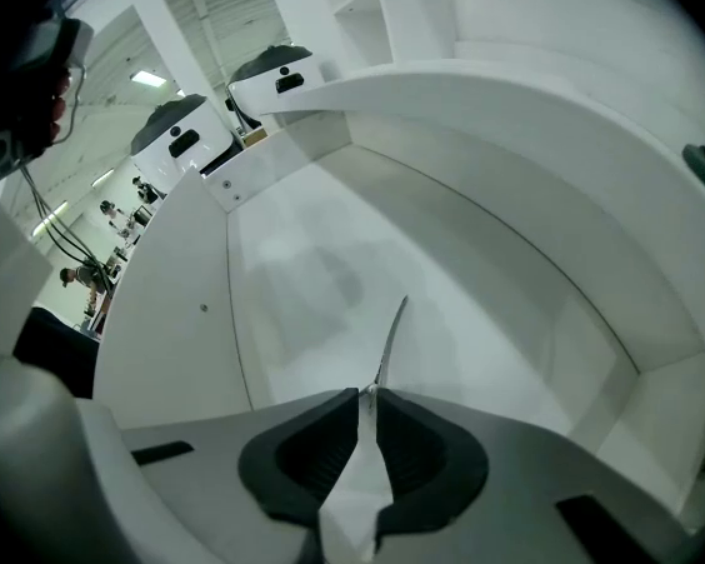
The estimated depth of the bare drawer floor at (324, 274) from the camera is 18.0 cm.
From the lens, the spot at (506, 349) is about 10.2 cm away.
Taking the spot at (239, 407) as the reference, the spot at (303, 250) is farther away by 8.7 cm.
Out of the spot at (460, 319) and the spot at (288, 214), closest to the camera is the spot at (460, 319).
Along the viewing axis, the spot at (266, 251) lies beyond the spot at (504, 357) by 12.5 cm.
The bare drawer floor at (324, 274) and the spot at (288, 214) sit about 13.4 cm from each other.
